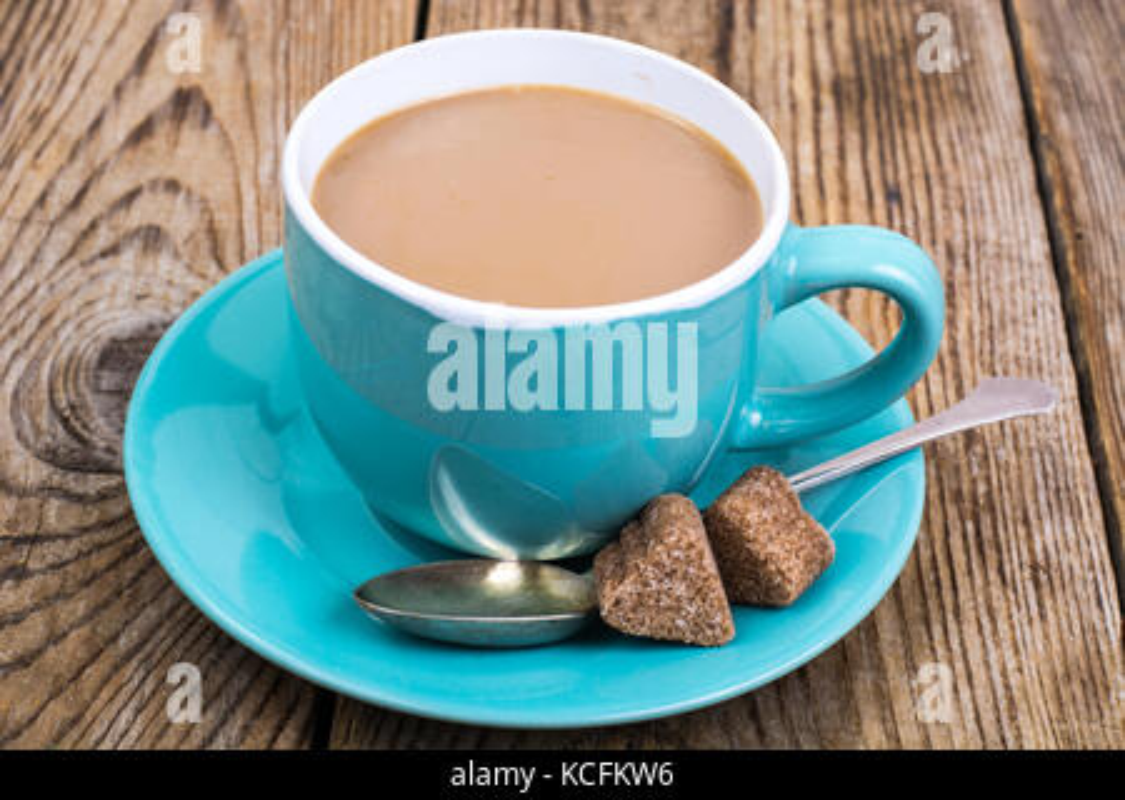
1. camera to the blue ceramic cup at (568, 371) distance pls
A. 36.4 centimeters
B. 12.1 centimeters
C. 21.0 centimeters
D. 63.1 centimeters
A
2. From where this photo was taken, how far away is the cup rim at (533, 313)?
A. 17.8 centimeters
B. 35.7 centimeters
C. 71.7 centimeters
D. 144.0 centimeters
B
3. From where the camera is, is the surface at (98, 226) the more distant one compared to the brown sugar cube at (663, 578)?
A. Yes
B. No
A
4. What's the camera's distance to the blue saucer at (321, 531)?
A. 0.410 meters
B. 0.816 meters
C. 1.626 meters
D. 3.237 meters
A
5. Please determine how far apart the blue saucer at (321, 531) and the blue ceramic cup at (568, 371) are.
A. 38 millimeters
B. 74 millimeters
B
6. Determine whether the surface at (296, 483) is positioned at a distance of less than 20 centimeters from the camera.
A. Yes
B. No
B
